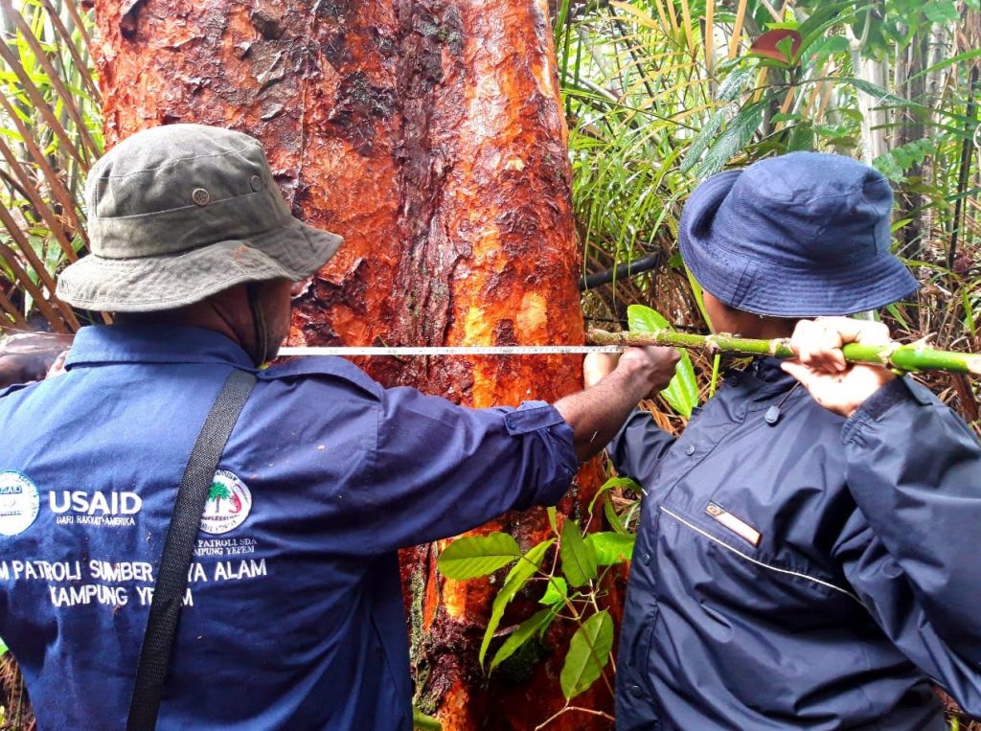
depth of the white measuring tape at (453, 352)	139.7 cm
sensor-to-chin strap cord distance	119.2 cm
farther one between the jacket cuff at (877, 407) and the navy blue bucket hat at (794, 237)	The navy blue bucket hat
depth at the olive bucket hat at (186, 222)	110.0 cm
depth reading for the surface at (894, 515)	93.3 cm
